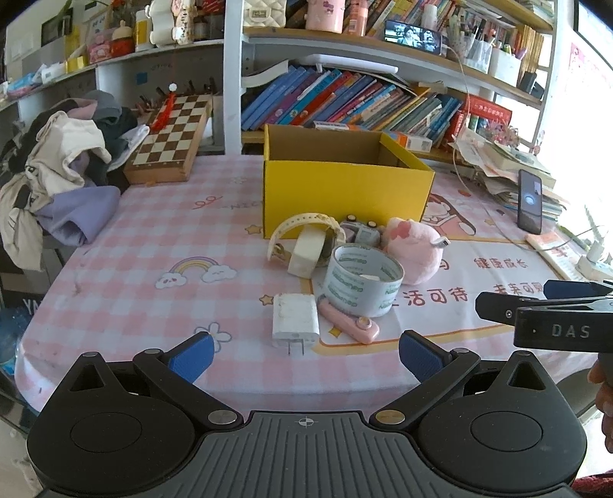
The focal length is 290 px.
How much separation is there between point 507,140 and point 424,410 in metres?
0.996

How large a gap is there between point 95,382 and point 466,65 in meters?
0.875

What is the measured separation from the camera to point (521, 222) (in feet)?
1.721

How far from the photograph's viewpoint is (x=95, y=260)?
1.099 ft

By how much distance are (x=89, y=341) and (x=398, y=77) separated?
0.891 metres

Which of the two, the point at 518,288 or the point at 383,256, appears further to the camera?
the point at 518,288

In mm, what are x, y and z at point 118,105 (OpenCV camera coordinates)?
(-459, -386, 503)

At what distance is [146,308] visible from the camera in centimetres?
28.7

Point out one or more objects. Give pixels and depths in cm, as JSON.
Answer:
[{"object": "tape roll", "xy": [362, 279], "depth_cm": 26.8}, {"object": "yellow box", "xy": [345, 191], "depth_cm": 36.0}]

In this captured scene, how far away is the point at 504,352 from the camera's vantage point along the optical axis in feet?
0.897

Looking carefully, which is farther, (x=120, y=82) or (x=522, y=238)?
(x=120, y=82)

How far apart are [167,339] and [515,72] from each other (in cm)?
101.0

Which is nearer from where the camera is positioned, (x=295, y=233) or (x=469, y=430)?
(x=469, y=430)

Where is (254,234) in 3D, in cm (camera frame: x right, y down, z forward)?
(-7.7, -4.3, 40.9)

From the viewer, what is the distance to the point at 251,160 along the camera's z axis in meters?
0.639

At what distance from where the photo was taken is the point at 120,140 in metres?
0.502

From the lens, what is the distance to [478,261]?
16.13 inches

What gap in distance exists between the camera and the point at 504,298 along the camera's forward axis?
14.4 centimetres
